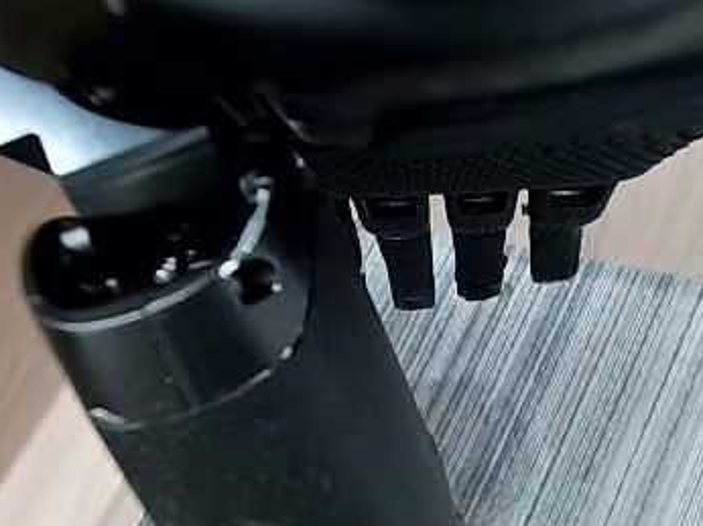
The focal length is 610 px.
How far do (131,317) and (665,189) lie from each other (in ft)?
1.44

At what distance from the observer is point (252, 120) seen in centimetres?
6.8

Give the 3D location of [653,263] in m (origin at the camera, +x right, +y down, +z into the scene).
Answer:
(0.275, 0.000, 0.541)

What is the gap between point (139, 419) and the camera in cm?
7.7

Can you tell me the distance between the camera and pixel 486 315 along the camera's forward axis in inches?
25.54

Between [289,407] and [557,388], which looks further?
[557,388]

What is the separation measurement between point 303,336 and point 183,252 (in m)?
0.02

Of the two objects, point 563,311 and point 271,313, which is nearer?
point 271,313

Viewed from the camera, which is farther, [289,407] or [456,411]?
[456,411]

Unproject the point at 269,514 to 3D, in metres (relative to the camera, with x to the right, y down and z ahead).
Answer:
(-0.012, 0.036, 0.085)

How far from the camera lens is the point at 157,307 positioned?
0.235 feet

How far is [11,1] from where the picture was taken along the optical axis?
0.06 m

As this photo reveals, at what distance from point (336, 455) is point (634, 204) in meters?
0.44

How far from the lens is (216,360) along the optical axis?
0.244 ft

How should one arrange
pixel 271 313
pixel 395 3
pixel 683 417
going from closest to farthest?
pixel 395 3 < pixel 271 313 < pixel 683 417

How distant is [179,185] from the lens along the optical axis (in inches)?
2.86

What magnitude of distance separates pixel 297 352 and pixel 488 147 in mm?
34

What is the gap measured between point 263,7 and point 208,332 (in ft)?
0.12

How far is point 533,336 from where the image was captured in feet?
2.06

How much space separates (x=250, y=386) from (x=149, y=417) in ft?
0.04

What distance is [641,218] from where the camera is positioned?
0.48 metres

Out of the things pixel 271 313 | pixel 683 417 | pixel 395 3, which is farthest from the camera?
pixel 683 417

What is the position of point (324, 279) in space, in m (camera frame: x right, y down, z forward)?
(-0.003, 0.002, 0.080)
